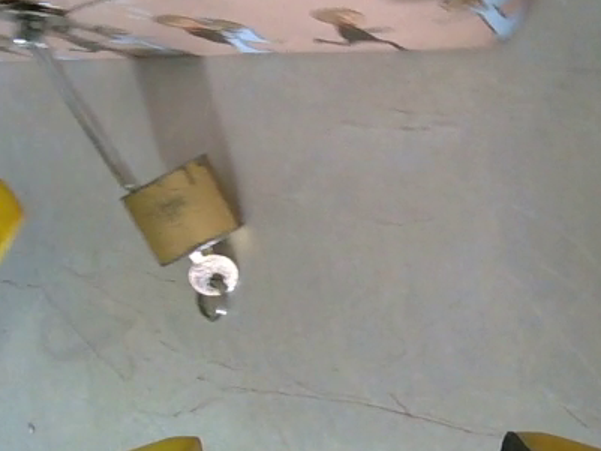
Query: Looking at this photo, what's the depth of the tiny dark silvery key @ [213, 282]? Measure in metres. Just the number.
Result: 0.198
Query: Tell me the distance between the camera and the surface at [583, 310]. Measure in metres. Just the number.
Result: 0.138
Query: Looking at this photo, is the surface at [501, 14] farther from the camera than the surface at [284, 244]?
Result: no
